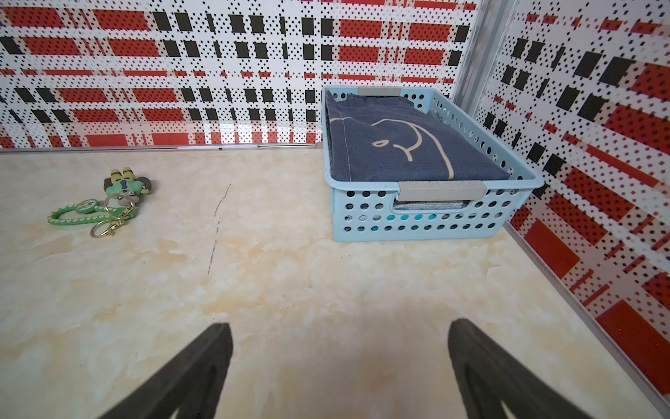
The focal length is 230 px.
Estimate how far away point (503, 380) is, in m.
0.072
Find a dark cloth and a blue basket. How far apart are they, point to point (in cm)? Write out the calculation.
Dark cloth: pixel (361, 162), depth ≈ 23.6 cm
Blue basket: pixel (371, 217), depth ≈ 24.0 cm
Offset in the image plane ≈ 5.3 cm
Depth offset = 24.0 - 23.6 = 0.4 cm
Distance = sqrt(offset in the image plane^2 + depth offset^2) = sqrt(5.3^2 + 0.4^2) = 5.3 cm
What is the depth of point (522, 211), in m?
0.352
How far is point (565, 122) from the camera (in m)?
0.289
